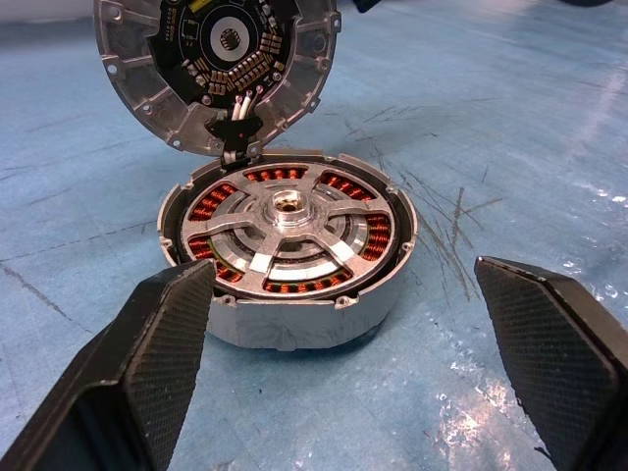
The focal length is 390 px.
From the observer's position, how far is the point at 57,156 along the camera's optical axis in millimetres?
225

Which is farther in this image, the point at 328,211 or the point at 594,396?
the point at 328,211

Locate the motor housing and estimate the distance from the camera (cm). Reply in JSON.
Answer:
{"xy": [295, 295], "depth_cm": 11.6}

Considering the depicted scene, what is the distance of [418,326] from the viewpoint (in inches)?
5.77

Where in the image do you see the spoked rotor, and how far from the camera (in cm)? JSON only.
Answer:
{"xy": [286, 220], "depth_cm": 14.2}

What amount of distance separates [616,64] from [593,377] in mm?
533

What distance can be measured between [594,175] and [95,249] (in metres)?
0.286

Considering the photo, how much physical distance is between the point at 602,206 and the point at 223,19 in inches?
8.65

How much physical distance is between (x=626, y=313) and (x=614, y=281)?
0.063 feet

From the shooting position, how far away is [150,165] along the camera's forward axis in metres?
0.223

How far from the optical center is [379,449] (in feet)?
0.368

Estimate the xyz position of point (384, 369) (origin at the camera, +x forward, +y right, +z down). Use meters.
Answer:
(0.132, 0.024, 0.046)

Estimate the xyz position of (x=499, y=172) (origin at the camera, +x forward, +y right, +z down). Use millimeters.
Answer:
(238, 115, -40)

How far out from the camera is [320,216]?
0.147m

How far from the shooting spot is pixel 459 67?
394 millimetres

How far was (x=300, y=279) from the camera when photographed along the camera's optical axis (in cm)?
12.5

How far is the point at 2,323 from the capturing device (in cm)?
13.7

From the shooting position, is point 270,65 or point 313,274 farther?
point 270,65

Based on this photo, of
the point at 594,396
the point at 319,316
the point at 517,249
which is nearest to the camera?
the point at 594,396
